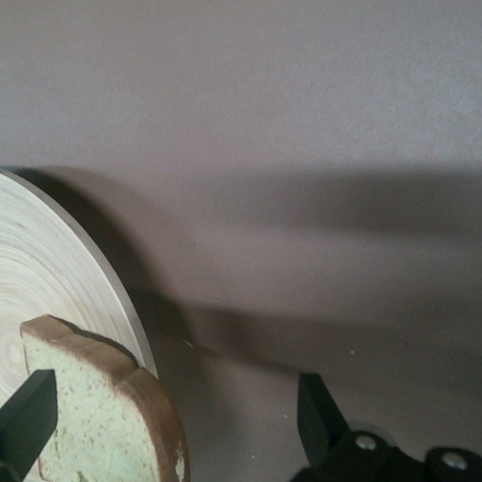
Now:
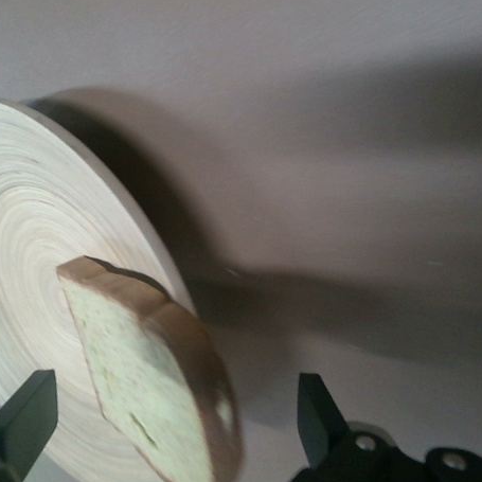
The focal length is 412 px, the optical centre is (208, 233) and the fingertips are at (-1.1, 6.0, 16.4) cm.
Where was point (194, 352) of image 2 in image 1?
[161, 415]
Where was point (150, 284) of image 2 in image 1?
[119, 349]
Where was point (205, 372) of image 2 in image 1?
[169, 433]
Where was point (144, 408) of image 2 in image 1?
[97, 465]
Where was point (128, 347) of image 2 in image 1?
[93, 407]
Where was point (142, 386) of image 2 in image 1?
[100, 443]
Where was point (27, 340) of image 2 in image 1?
out of view
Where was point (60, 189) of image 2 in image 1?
[39, 252]
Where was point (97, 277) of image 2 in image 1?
[66, 337]
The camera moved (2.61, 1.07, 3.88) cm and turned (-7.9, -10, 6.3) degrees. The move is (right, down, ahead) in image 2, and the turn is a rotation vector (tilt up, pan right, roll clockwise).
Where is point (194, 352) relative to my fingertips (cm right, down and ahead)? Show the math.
Match in image 1: (161, 415)
Lens distortion: small
With the camera's turn undone = (161, 415) rotated by (7.9, 10, -6.3) degrees = (250, 350)
Parallax in x = 250 - 194 = 56 px
Pixels from centre = 250 - 208 = 42 px
Depth = (focal length * move right - pixels from centre * move ahead) / parallax = (412 * 2.61 - 42 * 3.88) / 56 = (1075.32 - 162.96) / 56 = 912.36 / 56 = 16.3 cm
Right of the camera = (x - centre x) * depth / focal length = (194 - 208) * 16.3 / 412 = -0.6 cm
Down from the camera = (y - centre y) * depth / focal length = (352 - 233) * 16.3 / 412 = 4.7 cm
From the fingertips = (right, down, depth) - fingertips = (-0.6, 4.7, 16.3) - (-1.1, 6.0, 16.4) = (0.5, -1.3, -0.1) cm
Is that point where the fingertips would close? maybe
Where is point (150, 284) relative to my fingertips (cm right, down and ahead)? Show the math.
Match in image 1: (119, 349)
Lens distortion: small
With the camera's turn undone = (119, 349) rotated by (7.9, 10, -6.3) degrees = (203, 293)
Parallax in x = 203 - 150 = 53 px
Pixels from centre = 203 - 208 = -5 px
Depth = (focal length * move right - pixels from centre * move ahead) / parallax = (412 * 2.61 - (-5) * 3.88) / 53 = (1075.32 - (-19.4)) / 53 = 1094.72 / 53 = 20.7 cm
Right of the camera = (x - centre x) * depth / focal length = (150 - 208) * 20.7 / 412 = -2.9 cm
Down from the camera = (y - centre y) * depth / focal length = (284 - 233) * 20.7 / 412 = 2.6 cm
From the fingertips = (right, down, depth) - fingertips = (-2.9, 2.6, 20.7) - (-1.1, 6.0, 16.4) = (-1.8, -3.4, 4.3) cm
Is that point where the fingertips would close? no
